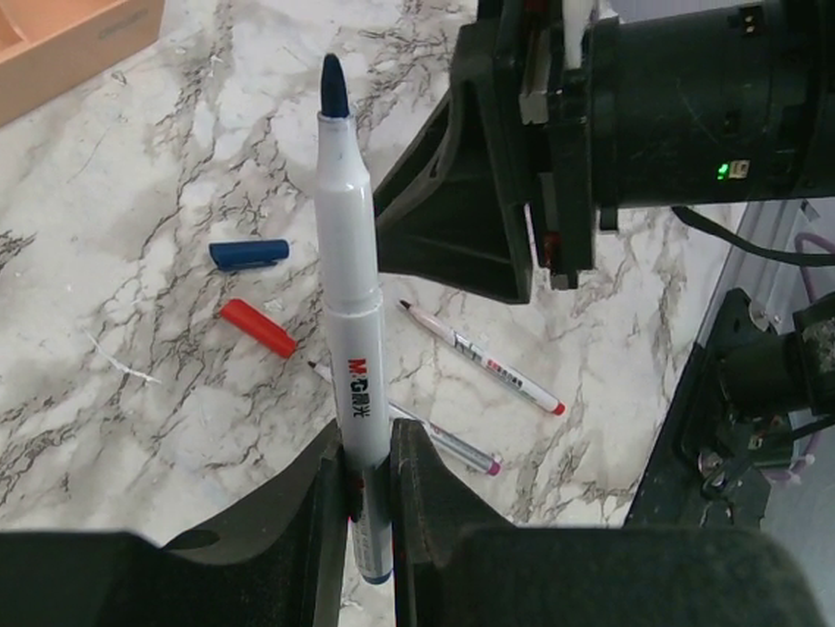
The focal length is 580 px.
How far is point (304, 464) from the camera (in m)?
0.109
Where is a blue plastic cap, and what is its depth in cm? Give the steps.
Location: (259, 253)
Endpoints: (212, 257), (288, 253)
Span in the image = √((288 − 212)² + (257 − 253)²) = 76 px
True span ≈ 4.1 cm
Depth = focal length × true span / span in the image = 580 × 4.1 / 76 = 31.3 cm
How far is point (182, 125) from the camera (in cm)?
31.3
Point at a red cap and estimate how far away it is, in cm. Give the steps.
Location: (236, 312)
Endpoints: (226, 305), (293, 349)
Span in the image = √((293 − 226)² + (349 − 305)²) = 80 px
True span ≈ 4.1 cm
Depth = focal length × true span / span in the image = 580 × 4.1 / 80 = 29.7 cm
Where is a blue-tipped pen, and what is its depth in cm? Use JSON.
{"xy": [333, 99], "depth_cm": 8.3}
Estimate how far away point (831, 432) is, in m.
0.560
